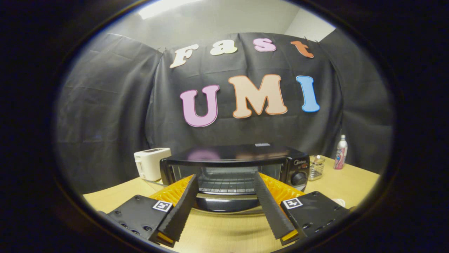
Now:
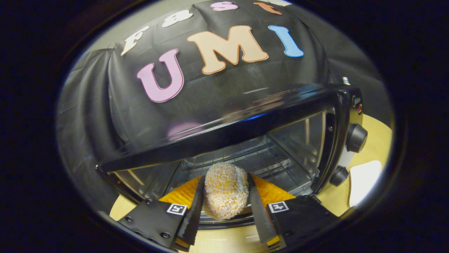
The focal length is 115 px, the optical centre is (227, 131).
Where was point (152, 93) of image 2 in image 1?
[188, 116]
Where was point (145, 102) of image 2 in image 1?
[179, 120]
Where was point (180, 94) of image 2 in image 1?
[210, 126]
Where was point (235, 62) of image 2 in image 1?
[259, 112]
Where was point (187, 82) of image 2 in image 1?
[219, 118]
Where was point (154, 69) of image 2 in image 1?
[196, 96]
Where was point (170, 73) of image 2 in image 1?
[208, 106]
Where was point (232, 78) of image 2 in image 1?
[253, 125]
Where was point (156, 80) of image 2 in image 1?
[195, 107]
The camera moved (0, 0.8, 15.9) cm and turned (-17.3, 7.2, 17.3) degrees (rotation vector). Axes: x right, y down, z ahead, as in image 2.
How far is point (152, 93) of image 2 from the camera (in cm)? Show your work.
Match in image 1: (188, 116)
Lens distortion: too large to triangulate
Depth by eye ≈ 49.2 cm
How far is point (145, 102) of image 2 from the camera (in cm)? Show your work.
Match in image 1: (179, 120)
Lens distortion: too large to triangulate
Depth by eye ≈ 50.7 cm
